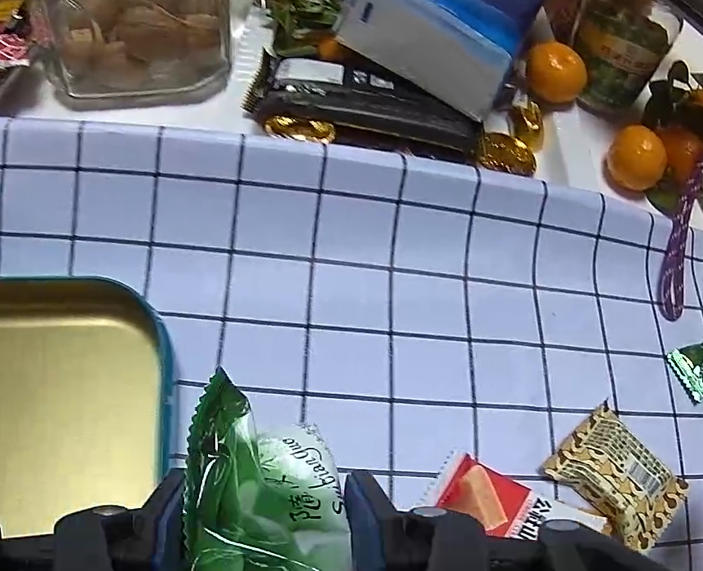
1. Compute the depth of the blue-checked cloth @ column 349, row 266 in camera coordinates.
~12.2 inches.
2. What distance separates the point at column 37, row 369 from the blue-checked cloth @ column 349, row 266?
~6.4 inches.
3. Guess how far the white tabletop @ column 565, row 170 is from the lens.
~14.0 inches.
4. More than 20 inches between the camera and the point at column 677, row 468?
No.
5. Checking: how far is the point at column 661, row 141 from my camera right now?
~14.5 inches.
